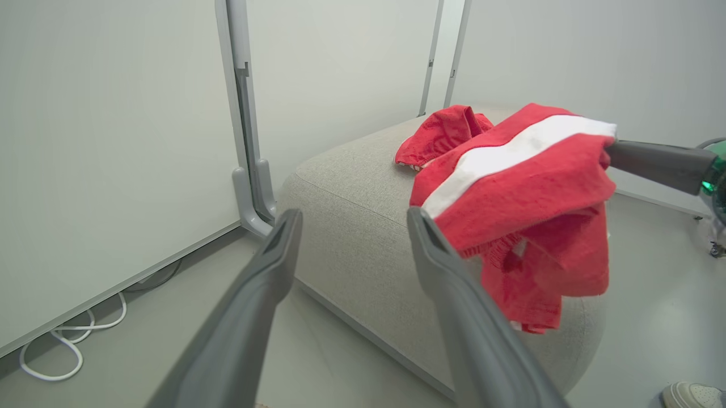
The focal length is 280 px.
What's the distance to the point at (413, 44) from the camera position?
126.5 centimetres
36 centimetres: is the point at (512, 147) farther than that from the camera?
No
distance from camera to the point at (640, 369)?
57.7 centimetres
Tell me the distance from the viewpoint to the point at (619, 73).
102.6 centimetres
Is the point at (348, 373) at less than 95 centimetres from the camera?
Yes
